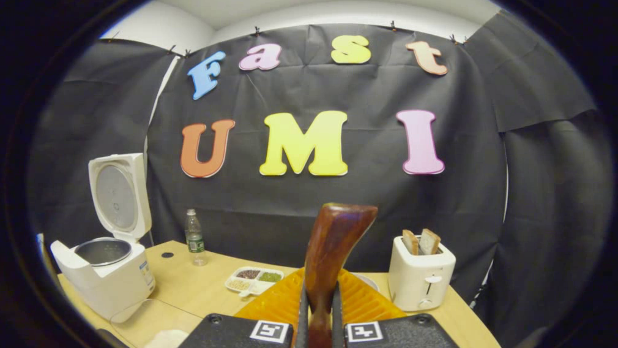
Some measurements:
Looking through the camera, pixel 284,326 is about 5.9 centimeters away.
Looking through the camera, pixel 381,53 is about 77.8 centimeters away.
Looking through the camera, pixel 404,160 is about 68.9 centimeters away.
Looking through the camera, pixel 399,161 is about 69.2 centimeters away.
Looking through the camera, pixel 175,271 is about 46.7 centimeters away.
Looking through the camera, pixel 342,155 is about 75.5 centimeters away.
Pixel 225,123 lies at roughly 85.5 centimeters from the camera.
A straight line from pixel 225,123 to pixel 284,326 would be 95.3 centimeters long.
